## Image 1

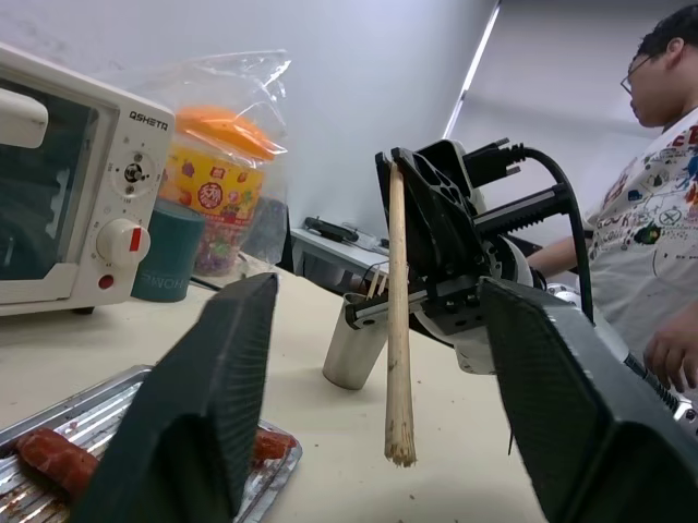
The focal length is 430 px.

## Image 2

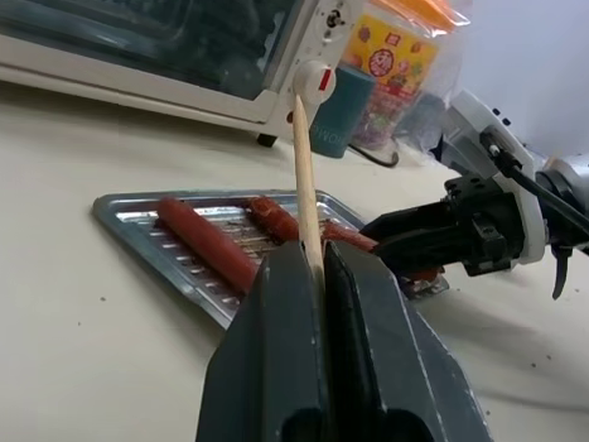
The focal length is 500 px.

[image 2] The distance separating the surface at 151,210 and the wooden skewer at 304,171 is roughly sixteen centimetres.
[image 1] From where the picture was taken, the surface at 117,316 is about forty centimetres away.
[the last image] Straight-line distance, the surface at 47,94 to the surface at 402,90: forty-four centimetres.
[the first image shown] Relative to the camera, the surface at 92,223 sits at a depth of thirty-two centimetres.
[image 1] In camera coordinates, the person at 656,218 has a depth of ninety-six centimetres.
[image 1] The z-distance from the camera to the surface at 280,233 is sixty-eight centimetres.
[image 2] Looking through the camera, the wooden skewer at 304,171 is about fourteen centimetres away.
